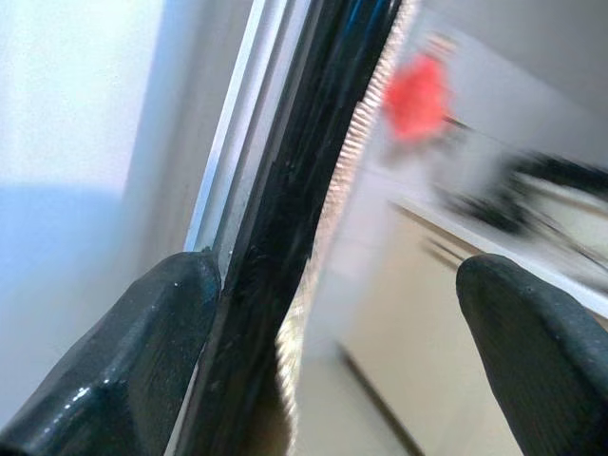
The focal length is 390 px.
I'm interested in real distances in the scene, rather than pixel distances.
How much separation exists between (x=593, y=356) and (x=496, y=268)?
30mm

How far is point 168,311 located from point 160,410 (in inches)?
0.70

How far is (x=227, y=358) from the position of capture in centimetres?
9.9

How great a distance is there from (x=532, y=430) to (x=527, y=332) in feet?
0.057

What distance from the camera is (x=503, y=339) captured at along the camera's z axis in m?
0.080

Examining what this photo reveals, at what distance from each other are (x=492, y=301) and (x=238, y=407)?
0.069 meters

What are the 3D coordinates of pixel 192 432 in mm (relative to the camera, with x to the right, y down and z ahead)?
(-30, 54, 102)

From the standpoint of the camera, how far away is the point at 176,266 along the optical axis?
0.082m

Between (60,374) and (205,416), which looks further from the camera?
(205,416)

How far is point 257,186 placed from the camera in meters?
0.094

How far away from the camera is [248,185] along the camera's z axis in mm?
97

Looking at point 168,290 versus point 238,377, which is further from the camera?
point 238,377

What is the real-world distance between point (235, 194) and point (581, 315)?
0.078 meters

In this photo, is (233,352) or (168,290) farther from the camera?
(233,352)

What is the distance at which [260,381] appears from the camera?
101mm

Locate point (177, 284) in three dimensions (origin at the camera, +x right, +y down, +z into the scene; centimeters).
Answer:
(-2.5, 1.1, 7.5)

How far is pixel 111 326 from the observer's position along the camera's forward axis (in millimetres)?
64

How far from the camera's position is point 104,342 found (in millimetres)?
61

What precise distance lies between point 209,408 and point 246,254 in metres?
0.043

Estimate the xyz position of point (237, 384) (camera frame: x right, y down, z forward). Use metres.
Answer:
(-0.018, 0.040, 0.100)

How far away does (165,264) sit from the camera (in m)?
0.084
